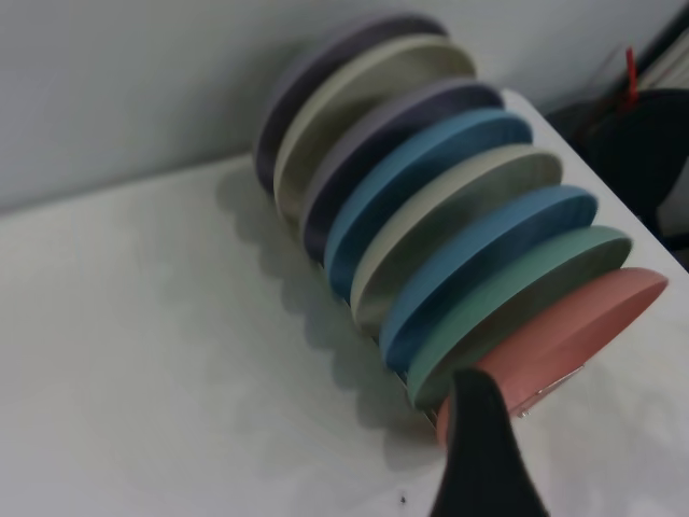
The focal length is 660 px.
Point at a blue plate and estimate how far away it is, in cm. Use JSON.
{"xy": [551, 210], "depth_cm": 41.9}
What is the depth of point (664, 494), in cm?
58.5
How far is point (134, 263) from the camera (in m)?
0.52
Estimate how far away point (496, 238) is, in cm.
40.1
